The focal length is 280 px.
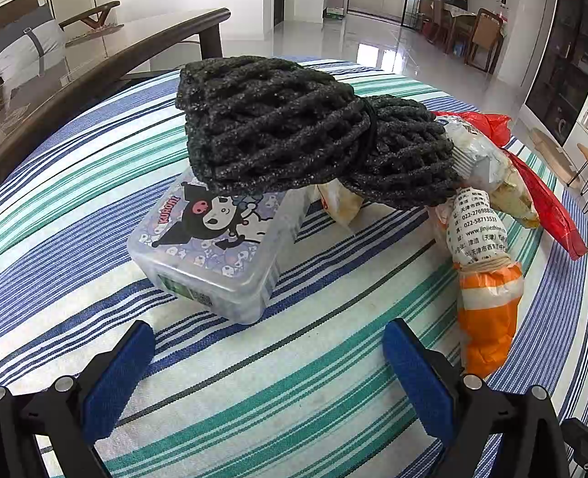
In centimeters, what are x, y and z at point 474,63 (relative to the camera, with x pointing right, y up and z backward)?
(250.7, 237.5, -266.6)

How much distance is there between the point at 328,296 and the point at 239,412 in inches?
2.48

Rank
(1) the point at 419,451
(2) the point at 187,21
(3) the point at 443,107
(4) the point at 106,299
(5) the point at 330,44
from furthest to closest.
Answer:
1. (5) the point at 330,44
2. (2) the point at 187,21
3. (3) the point at 443,107
4. (4) the point at 106,299
5. (1) the point at 419,451

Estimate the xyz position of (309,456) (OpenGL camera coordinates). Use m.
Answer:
(0.008, -0.080, -0.082)

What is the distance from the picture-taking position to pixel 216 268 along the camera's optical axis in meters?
0.09

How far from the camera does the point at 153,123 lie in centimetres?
20.8

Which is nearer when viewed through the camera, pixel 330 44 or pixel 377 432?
pixel 377 432

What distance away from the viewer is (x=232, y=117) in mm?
73

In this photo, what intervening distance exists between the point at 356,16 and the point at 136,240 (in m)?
5.29

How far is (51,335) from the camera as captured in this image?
9.4cm

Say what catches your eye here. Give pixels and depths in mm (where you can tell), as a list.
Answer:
- dark wooden glass-topped table (45, 77)
- cartoon lid (220, 239): 101 mm
- striped table (41, 226): 133 mm
- orange-and-white wrapper (485, 289): 93 mm

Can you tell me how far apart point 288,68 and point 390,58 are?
261.7cm

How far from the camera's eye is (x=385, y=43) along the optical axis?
241.9 centimetres

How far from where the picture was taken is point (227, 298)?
9.6cm

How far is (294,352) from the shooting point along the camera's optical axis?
10.8 centimetres

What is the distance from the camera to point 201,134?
7.5 centimetres

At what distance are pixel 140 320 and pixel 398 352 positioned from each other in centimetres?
10.4

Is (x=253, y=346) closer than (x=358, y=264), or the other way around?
(x=253, y=346)
